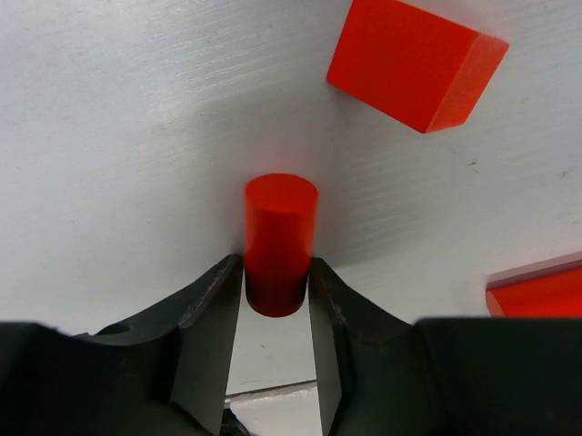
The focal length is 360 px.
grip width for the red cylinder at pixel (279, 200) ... 2.3 centimetres.
